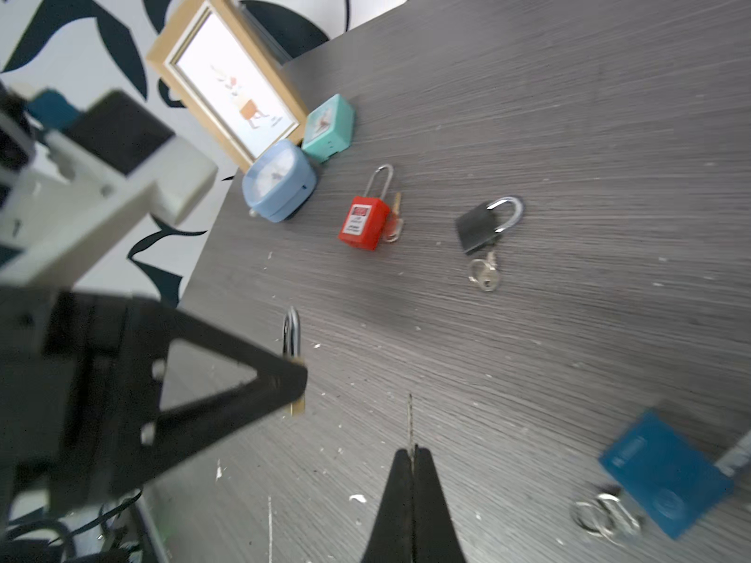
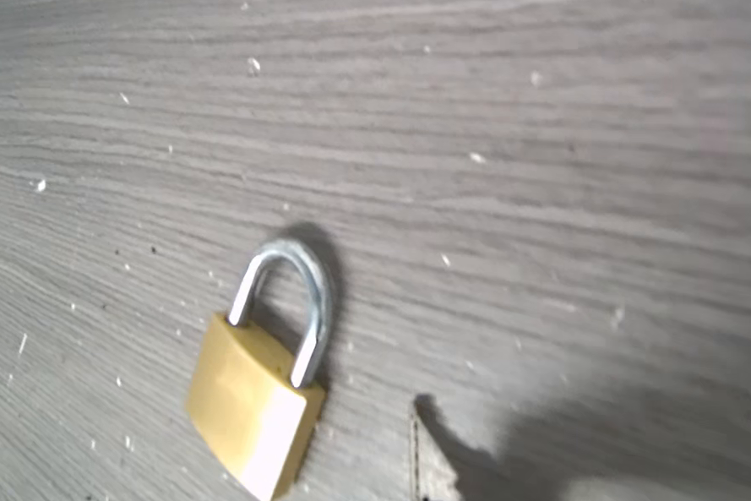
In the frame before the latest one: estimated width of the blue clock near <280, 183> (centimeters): 9.6
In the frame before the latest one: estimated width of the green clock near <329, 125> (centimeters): 8.5
